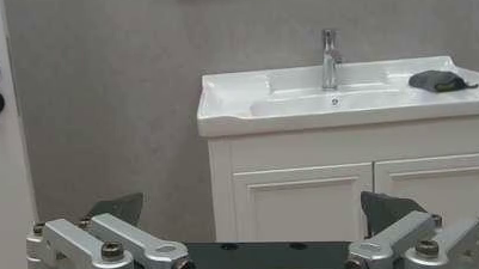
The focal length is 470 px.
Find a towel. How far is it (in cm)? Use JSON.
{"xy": [438, 81], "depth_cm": 130.5}
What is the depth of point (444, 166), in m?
1.102
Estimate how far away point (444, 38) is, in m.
1.508
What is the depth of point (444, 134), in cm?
108.6
